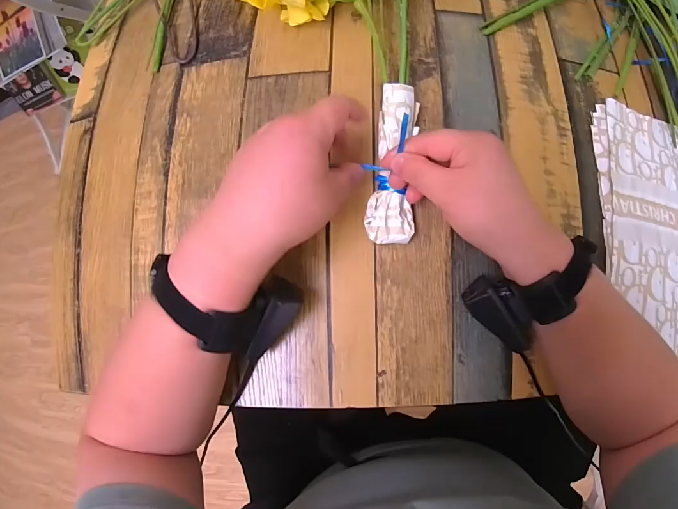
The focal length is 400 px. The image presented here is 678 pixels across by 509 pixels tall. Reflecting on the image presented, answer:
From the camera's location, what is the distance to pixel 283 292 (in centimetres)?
30.4

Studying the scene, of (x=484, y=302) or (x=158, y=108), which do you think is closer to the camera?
(x=484, y=302)

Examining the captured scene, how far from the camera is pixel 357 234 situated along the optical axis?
0.351m

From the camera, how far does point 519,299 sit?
0.284 metres

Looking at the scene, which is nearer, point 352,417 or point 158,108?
point 158,108

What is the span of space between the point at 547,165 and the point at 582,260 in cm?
13.1

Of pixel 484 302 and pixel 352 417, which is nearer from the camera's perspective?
pixel 484 302

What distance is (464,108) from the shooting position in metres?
0.358

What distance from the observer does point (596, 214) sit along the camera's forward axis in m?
0.336

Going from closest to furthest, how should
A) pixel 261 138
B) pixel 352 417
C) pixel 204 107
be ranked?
pixel 261 138 → pixel 204 107 → pixel 352 417

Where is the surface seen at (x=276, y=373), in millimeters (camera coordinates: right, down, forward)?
(-59, 107, 346)

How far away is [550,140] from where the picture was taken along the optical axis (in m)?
0.348

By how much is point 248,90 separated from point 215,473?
44.53 inches

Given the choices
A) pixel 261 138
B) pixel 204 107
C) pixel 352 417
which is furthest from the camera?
pixel 352 417

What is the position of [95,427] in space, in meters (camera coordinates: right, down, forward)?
(-0.210, 0.136, 0.262)

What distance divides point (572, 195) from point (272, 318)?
306 mm

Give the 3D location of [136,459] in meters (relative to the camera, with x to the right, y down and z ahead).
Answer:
(-0.170, 0.157, 0.256)

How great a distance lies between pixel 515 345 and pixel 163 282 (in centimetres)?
28.6

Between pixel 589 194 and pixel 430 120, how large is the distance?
17.8 cm

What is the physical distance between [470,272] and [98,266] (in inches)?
14.95

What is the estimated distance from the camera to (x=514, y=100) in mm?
356

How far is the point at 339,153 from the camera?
0.335m

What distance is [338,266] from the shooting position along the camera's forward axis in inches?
13.81
